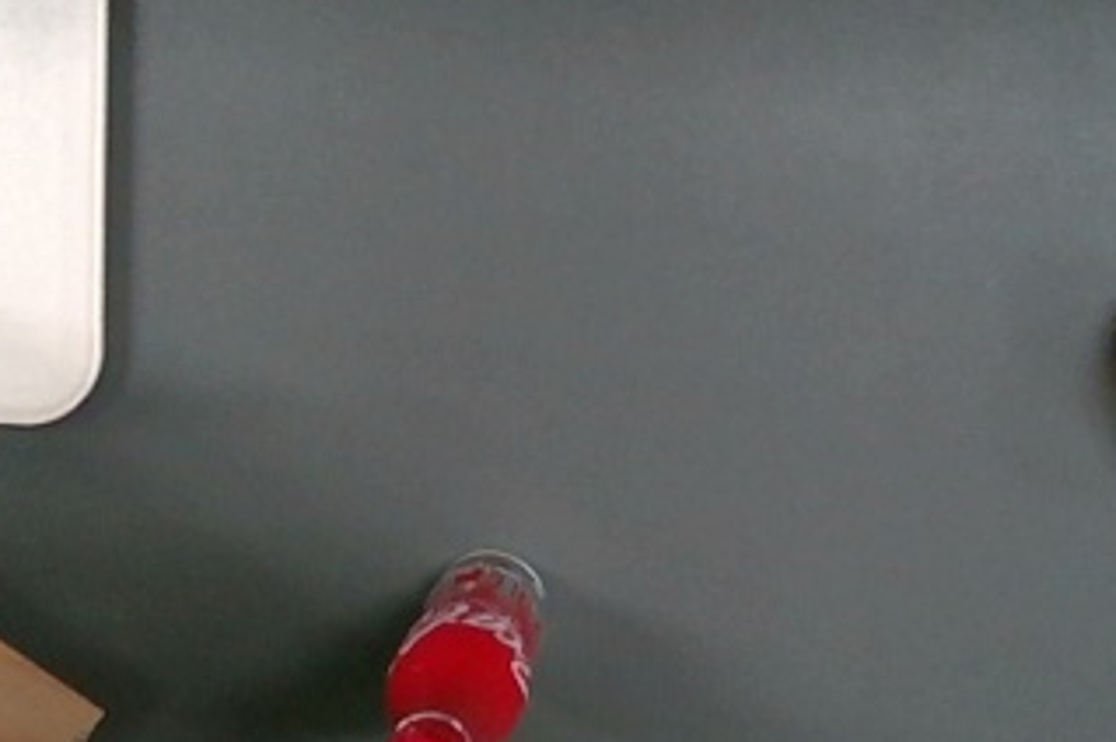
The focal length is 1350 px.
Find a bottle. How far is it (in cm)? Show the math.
Pixel: (463, 663)
Endpoints: (390, 670), (527, 697)
Apparent span = sqrt((527 - 390)^2 + (697 - 670)^2) = 140 px
Real span: about 5.2 cm
Distance = focal length * real span / apparent span = 1350 * 5.2 / 140 = 50.1 cm
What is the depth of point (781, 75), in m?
0.595
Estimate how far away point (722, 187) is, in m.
0.600
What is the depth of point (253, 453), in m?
0.612
